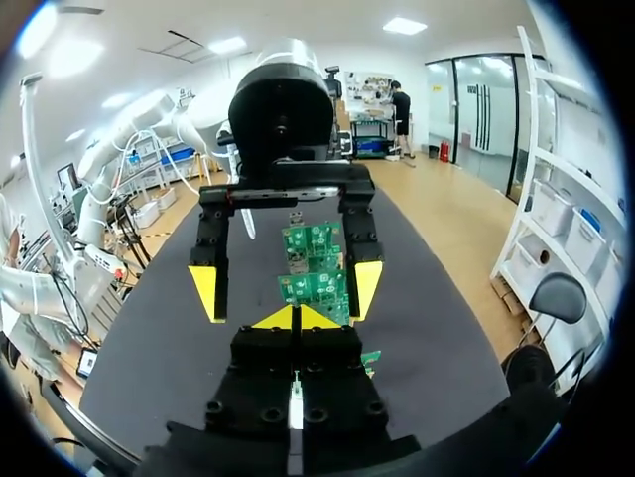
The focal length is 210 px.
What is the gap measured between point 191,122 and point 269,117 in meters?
0.218

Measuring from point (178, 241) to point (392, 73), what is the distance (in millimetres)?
4558

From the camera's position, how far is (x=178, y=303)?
333 mm

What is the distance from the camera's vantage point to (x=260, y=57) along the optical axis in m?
0.203

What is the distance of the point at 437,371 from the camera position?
183 mm

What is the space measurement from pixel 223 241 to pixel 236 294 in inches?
9.42

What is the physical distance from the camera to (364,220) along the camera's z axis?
0.143 meters

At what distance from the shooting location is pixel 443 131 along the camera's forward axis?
3.306 metres

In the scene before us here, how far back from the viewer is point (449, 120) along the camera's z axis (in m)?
3.008

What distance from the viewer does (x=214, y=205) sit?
148 millimetres

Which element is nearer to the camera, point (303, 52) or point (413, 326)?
point (303, 52)

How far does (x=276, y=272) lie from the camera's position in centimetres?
38.9

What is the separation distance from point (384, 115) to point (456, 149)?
64.41 inches

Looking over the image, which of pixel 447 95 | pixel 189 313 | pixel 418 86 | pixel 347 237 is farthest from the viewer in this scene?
pixel 418 86

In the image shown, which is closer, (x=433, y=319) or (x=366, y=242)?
(x=366, y=242)

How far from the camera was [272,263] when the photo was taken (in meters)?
0.413

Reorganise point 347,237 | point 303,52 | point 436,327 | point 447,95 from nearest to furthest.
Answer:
point 347,237 < point 303,52 < point 436,327 < point 447,95

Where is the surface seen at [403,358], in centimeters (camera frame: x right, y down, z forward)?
(12.7, 16.3, 21.4)

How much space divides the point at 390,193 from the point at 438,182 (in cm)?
94.2

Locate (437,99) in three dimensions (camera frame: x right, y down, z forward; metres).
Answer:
(2.755, -2.765, 3.073)

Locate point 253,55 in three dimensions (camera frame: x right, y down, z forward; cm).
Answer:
(-96.9, -332.6, 279.7)

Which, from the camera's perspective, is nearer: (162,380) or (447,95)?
(162,380)

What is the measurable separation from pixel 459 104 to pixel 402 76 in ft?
4.251
